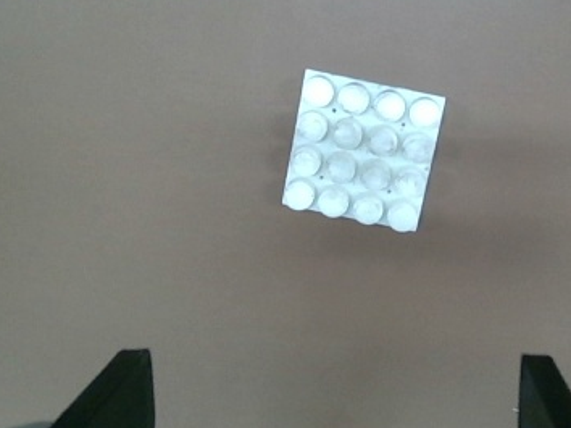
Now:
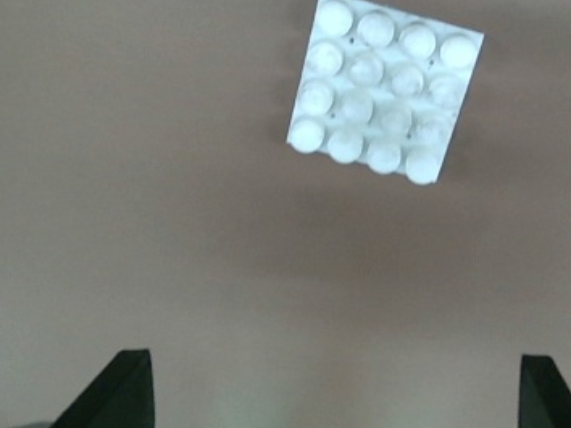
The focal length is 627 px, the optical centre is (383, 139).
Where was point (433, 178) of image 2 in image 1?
[412, 226]
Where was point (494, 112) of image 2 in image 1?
[461, 164]
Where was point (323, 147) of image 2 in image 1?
[314, 205]
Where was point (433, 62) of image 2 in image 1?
[404, 123]
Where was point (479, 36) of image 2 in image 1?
[442, 99]
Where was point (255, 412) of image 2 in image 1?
out of view
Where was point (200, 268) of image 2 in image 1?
[207, 331]
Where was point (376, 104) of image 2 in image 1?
[358, 163]
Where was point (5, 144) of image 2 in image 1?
[31, 224]
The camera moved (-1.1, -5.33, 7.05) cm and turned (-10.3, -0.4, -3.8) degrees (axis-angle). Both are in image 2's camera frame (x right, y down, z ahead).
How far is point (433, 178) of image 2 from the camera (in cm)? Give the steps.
Match in image 1: (412, 226)
Lens distortion: small
With the camera's turn undone = (412, 226) rotated by (10.3, 0.4, 3.8) degrees = (414, 115)
Disparity in y = 115 - 178 = -63 px
Pixels from centre = 115 - 139 = -24 px
Depth = (focal length * move down - pixels from centre * move ahead) / disparity = (627 * (-5.33) - (-24) * 7.05) / (-63) = (-3341.91 - (-169.2)) / (-63) = -3172.71 / (-63) = 50.4 cm
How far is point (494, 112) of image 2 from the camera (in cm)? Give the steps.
Match in image 1: (461, 164)
Lens distortion: small
With the camera's turn undone = (461, 164) rotated by (10.3, 0.4, 3.8) degrees = (468, 56)
Disparity in y = 56 - 112 = -56 px
Pixels from centre = 56 - 139 = -83 px
Depth = (focal length * move down - pixels from centre * move ahead) / disparity = (627 * (-5.33) - (-83) * 7.05) / (-56) = (-3341.91 - (-585.15)) / (-56) = -2756.76 / (-56) = 49.2 cm
